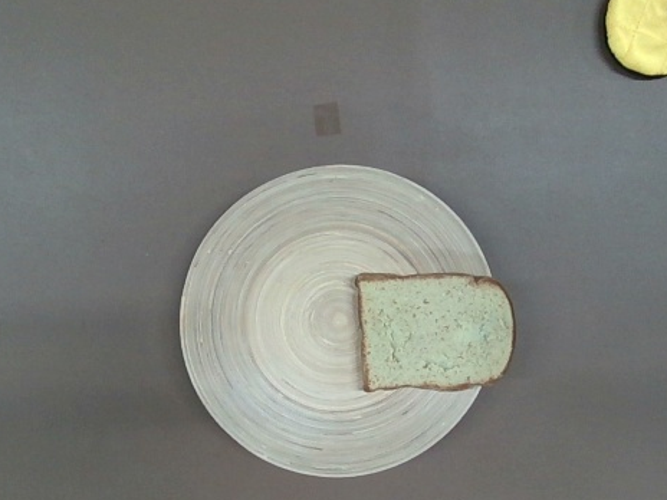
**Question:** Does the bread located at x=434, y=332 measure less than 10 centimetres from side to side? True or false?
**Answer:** false

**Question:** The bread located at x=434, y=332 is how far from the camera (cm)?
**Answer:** 52.1 centimetres

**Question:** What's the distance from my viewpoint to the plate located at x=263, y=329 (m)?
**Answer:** 0.557 metres

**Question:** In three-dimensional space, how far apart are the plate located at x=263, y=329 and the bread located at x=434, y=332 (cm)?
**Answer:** 16.7 centimetres

